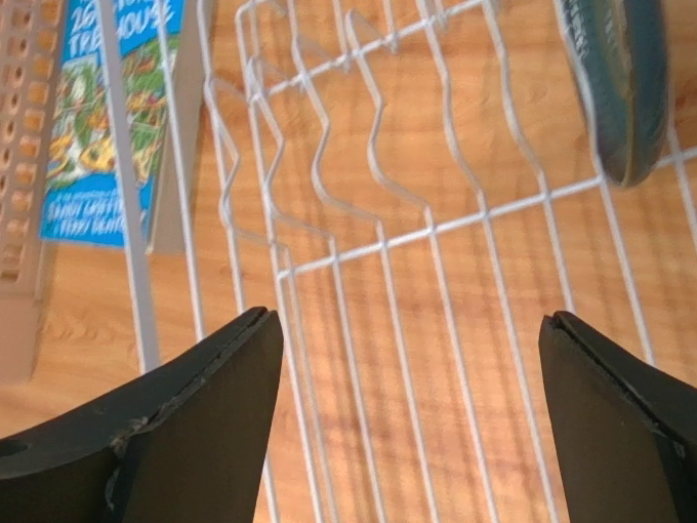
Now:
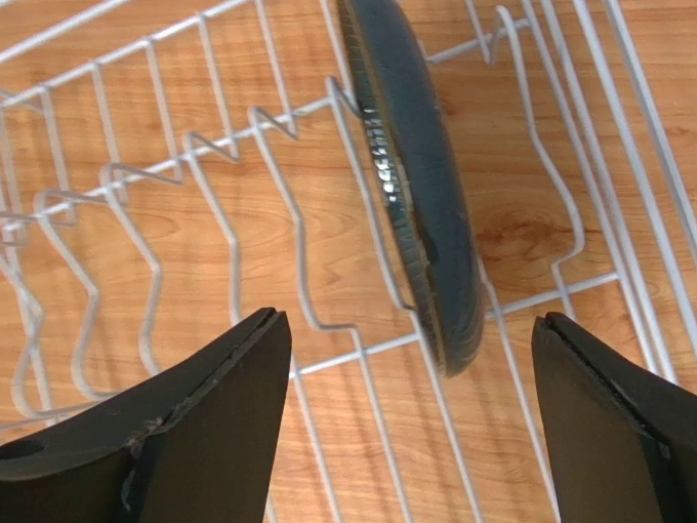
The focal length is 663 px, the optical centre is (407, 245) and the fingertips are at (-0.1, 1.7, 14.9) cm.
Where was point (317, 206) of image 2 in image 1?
[511, 80]
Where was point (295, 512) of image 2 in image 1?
[473, 350]
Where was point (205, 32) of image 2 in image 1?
out of view
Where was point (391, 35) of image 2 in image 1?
out of view
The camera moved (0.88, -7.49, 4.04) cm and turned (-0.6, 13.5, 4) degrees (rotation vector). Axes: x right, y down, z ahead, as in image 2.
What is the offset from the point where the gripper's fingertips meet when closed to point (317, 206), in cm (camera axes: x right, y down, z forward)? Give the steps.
In image 1: (511, 80)
Lens distortion: small
Corrected for the turn = (511, 80) rotated by (0.6, -13.5, -4) degrees = (342, 72)
Parallax in y = 72 − 206 = -134 px
Pixels from centre = 72 − 245 = -173 px
Depth = (focal length × move down − pixels from centre × move ahead) ÷ parallax = (663 × (-7.49) − (-173) × 4.04) ÷ (-134) = (-4965.87 − (-698.92)) ÷ (-134) = -4266.95 ÷ (-134) = 31.8 cm
Right of the camera = (x − centre x) × depth ÷ focal length = (317 − 407) × 31.8 ÷ 663 = -4.3 cm
Down from the camera = (y − centre y) × depth ÷ focal length = (206 − 245) × 31.8 ÷ 663 = -1.9 cm
Offset = (right, down, depth) − fingertips = (-4.3, -1.9, 31.8) − (-0.1, 1.7, 14.9) = (-4.2, -3.6, 16.9) cm
Between the fingers? no
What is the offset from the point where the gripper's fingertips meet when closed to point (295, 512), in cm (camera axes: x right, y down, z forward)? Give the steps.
In image 1: (473, 350)
Lens distortion: small
Corrected for the turn = (473, 350) rotated by (0.6, -13.5, -4) degrees = (323, 344)
Parallax in y = 344 − 512 = -168 px
Pixels from centre = 344 − 245 = 99 px
Depth = (focal length × move down − pixels from centre × move ahead) ÷ parallax = (663 × (-7.49) − 99 × 4.04) ÷ (-168) = (-4965.87 − 399.96) ÷ (-168) = -5365.83 ÷ (-168) = 31.9 cm
Right of the camera = (x − centre x) × depth ÷ focal length = (295 − 407) × 31.9 ÷ 663 = -5.4 cm
Down from the camera = (y − centre y) × depth ÷ focal length = (512 − 245) × 31.9 ÷ 663 = 12.8 cm
Offset = (right, down, depth) − fingertips = (-5.4, 12.8, 31.9) − (-0.1, 1.7, 14.9) = (-5.3, 11.1, 17.0) cm
Between the fingers? no
